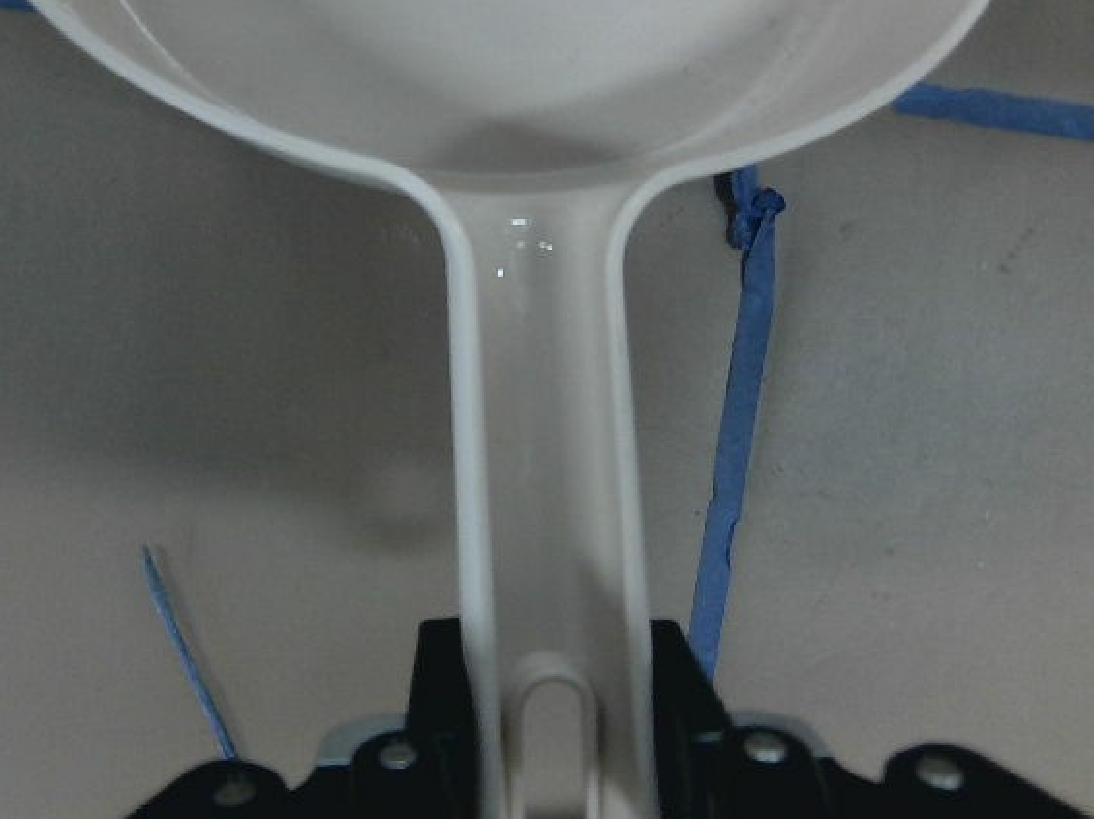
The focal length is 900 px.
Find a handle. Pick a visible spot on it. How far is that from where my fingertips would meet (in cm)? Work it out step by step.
Where the fingertips would meet: pixel (549, 679), depth ≈ 16.0 cm
Handle: pixel (548, 519), depth ≈ 15.8 cm
Ahead = object depth − fingertip depth = 15.8 − 16.0 = -0.2 cm
Right of the fingertips ≈ 0.0 cm
Down from the fingertips ≈ -2.9 cm
Straight-line distance = √(ahead² + right² + down²) = √((-0.2)² + 0.0² + (-2.9)²) = 2.9 cm
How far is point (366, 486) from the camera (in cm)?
25.1
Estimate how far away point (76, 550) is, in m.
0.246
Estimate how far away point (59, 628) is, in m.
0.249
